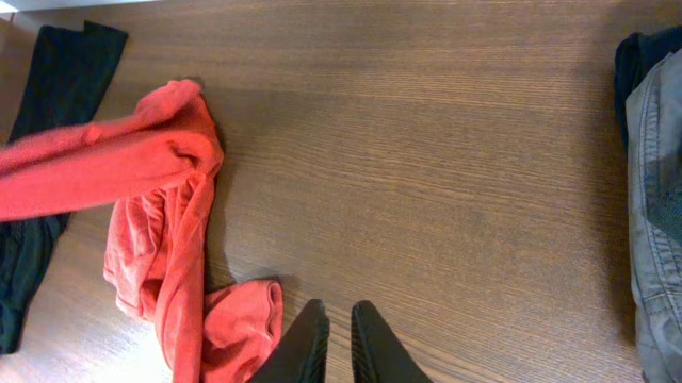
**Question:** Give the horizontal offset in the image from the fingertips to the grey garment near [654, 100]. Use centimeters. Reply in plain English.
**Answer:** In the left-right direction, the grey garment is displaced from the claw by 21.9 centimeters to the right.

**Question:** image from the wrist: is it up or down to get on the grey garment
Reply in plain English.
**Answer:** The gripper, to aim squarely at the grey garment, must move in the image up.

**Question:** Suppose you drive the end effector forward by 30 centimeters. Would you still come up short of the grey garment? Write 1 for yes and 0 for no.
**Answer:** 0

